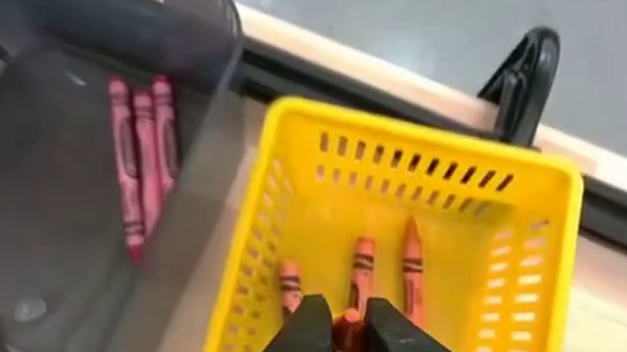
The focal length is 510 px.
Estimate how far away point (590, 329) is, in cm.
22.1
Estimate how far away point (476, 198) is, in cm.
20.9
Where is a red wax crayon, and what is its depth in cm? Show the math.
Position in the image: (123, 150)
Edge pixels: (116, 78), (138, 260)
Size in pixels = sqrt((138 - 116)^2 + (260 - 78)^2) = 183 px
True size ≈ 8.5 cm
Depth = focal length * true size / size in pixels = 510 * 8.5 / 183 = 23.7 cm
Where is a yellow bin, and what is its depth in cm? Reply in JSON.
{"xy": [356, 168], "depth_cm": 20.9}
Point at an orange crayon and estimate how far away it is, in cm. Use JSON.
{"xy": [412, 239], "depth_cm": 22.1}
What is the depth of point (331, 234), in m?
0.227
